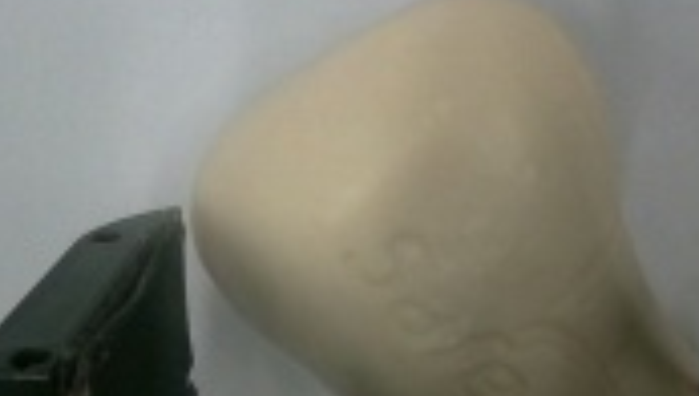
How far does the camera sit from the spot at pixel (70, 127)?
Its depth is about 12.6 cm.

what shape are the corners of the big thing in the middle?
its corners are smooth and rounded.

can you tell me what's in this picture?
a blurry close-up of a smooth cream-coloured object with faint curly raised marks on a pale surface, with a dark gripper finger at the lower left.

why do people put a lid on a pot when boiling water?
it traps the heat so the water boils faster.

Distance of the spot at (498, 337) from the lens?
The spot at (498, 337) sits about 9.9 cm away.

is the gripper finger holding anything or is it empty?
doesn't look like it's holding anything

